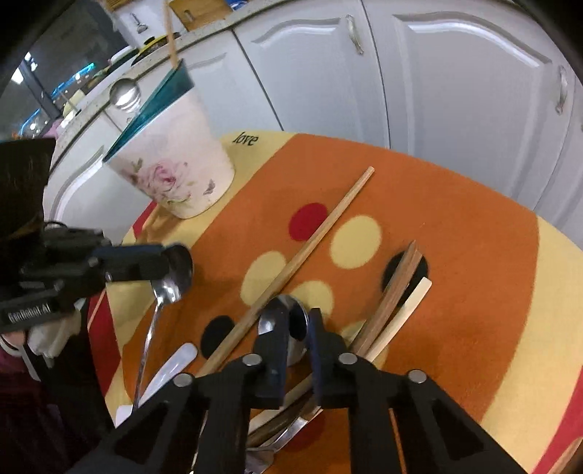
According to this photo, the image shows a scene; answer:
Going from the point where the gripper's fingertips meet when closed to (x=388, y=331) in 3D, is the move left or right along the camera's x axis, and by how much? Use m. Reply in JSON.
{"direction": "right", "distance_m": 0.049}

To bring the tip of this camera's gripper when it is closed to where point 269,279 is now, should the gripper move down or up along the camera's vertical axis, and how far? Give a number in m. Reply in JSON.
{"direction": "up", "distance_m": 0.022}

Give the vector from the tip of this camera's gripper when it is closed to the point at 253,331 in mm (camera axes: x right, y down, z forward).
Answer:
(-27, 10, 8)

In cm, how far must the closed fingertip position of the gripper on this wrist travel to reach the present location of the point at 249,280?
4.7

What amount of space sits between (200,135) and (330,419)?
0.764 ft

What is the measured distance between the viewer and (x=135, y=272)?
109mm

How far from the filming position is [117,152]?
0.417 ft

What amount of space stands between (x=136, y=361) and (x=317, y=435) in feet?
0.564

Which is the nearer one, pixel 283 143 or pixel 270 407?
pixel 270 407

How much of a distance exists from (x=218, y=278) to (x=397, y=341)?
0.438ft

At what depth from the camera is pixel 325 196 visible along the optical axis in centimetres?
17.1

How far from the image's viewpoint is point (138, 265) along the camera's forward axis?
11.0 cm

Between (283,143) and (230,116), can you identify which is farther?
(230,116)

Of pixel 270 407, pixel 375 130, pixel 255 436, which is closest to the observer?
pixel 270 407

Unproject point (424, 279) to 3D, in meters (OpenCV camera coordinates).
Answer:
(0.074, 0.011, 0.111)

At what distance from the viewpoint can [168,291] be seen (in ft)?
0.408

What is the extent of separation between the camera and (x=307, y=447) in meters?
0.090

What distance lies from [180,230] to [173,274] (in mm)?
116

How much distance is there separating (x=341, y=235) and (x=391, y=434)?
0.408ft

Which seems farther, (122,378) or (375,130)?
(375,130)

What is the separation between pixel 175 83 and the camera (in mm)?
121

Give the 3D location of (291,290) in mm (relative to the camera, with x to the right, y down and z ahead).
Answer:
(-1, 20, 142)

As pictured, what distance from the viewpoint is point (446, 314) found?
0.330 ft

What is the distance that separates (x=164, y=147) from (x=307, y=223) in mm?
135

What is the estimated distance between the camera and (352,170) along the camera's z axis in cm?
17.6

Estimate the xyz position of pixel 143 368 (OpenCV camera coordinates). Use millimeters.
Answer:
(-122, 89, 136)

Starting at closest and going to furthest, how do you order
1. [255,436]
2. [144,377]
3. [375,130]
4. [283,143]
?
[255,436]
[144,377]
[283,143]
[375,130]
